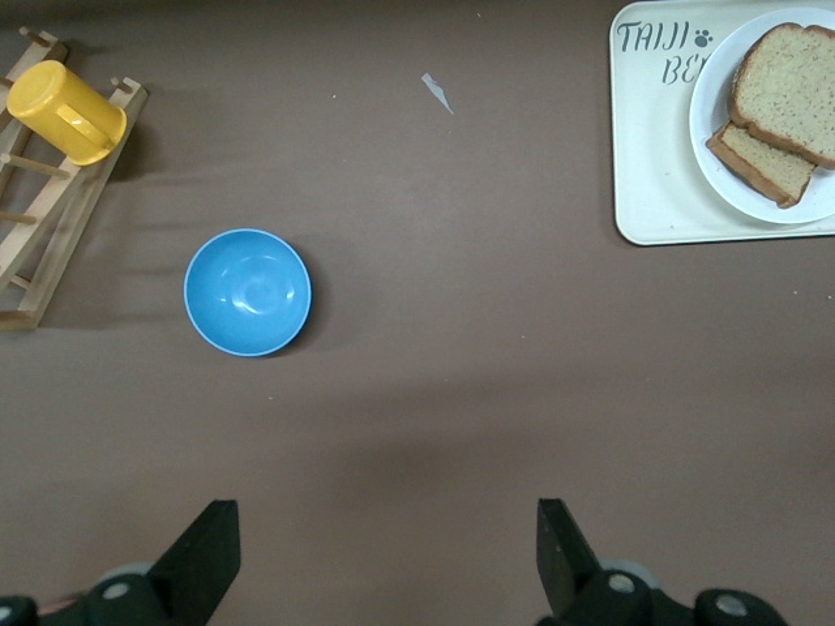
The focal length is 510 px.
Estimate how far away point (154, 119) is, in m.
0.565
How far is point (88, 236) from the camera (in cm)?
57.4
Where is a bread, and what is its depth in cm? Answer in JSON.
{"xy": [773, 170], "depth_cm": 53.9}
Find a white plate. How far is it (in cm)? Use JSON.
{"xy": [709, 104], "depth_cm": 56.2}
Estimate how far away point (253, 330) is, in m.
0.567
